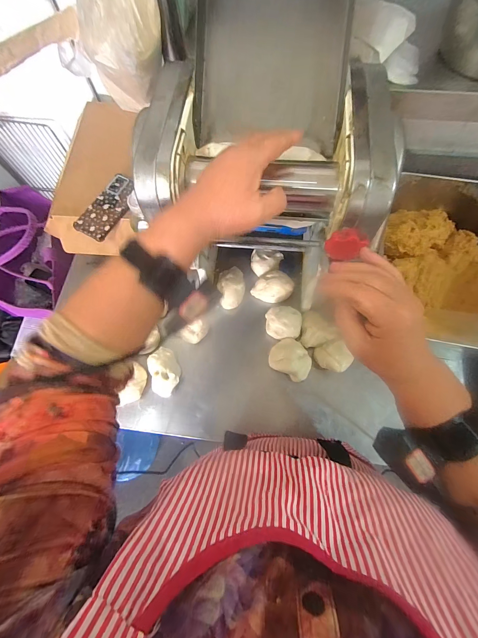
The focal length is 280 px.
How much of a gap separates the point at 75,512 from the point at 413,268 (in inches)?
24.66

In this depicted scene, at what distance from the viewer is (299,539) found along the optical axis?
19.7cm

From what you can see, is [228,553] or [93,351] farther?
[93,351]

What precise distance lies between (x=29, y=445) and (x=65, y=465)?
30 mm

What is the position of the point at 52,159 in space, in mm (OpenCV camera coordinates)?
(-632, -539, 944)

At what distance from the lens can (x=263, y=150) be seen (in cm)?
25.1

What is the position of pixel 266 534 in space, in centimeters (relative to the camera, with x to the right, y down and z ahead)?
(1.9, 15.4, 20.0)

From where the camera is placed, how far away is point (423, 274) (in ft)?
1.81

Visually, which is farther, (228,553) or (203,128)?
(203,128)

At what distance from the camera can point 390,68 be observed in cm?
41.9

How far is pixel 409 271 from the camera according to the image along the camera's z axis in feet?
1.81

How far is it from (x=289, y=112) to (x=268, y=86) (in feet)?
0.14

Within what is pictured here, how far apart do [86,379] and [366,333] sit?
0.25 meters

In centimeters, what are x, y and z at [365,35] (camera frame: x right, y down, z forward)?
(18.2, -40.7, 40.0)

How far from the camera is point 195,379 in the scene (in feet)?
1.94

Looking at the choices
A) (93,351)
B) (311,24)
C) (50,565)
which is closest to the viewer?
(50,565)

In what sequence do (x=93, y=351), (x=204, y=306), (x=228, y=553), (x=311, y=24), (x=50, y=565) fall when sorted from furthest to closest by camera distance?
(x=311, y=24), (x=204, y=306), (x=93, y=351), (x=228, y=553), (x=50, y=565)

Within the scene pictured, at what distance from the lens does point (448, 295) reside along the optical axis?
570 millimetres

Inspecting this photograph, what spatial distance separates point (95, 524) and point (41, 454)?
0.199 ft

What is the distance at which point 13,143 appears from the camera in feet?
3.03

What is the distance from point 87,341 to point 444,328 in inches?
18.58

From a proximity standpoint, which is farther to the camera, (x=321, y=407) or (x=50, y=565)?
(x=321, y=407)

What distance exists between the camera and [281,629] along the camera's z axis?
156 millimetres
